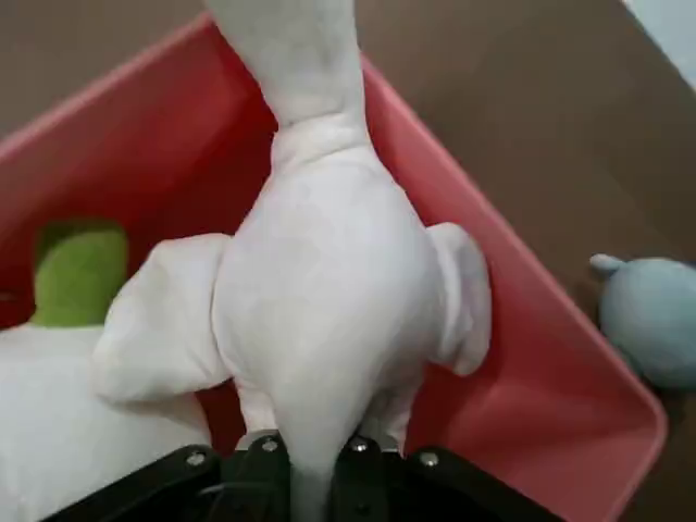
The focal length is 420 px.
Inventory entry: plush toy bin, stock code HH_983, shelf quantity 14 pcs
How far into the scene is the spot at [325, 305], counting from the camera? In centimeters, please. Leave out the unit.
12.2
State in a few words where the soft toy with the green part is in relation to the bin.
In the bin
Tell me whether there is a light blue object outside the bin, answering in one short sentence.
Yes, a light blue object is outside the bin.
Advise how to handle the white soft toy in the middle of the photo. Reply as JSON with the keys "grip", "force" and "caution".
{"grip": "pinch a thick part of the fabric body", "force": "gentle to moderate", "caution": "avoid pulling hard on the seams"}
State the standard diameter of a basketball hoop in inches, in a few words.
18 inches
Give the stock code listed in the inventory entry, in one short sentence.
The stock code is HH_983.
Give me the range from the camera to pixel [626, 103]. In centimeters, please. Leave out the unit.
32.1
